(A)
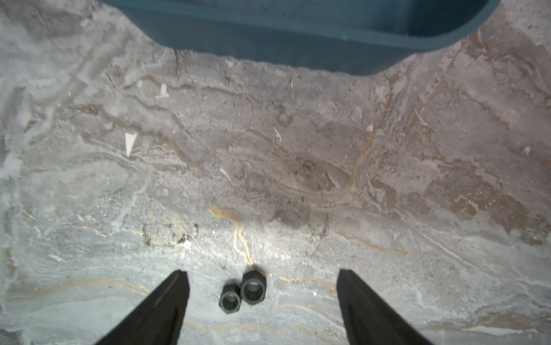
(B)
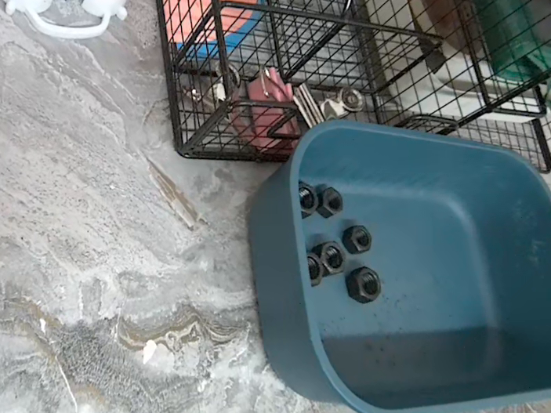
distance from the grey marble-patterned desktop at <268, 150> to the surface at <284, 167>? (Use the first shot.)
~0.020m
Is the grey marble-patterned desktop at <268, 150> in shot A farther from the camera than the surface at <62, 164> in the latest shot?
no
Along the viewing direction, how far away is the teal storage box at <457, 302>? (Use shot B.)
~0.439m
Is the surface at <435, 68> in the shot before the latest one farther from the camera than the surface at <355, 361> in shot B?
no
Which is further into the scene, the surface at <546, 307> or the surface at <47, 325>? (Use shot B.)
the surface at <546, 307>
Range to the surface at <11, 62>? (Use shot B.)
~0.289m
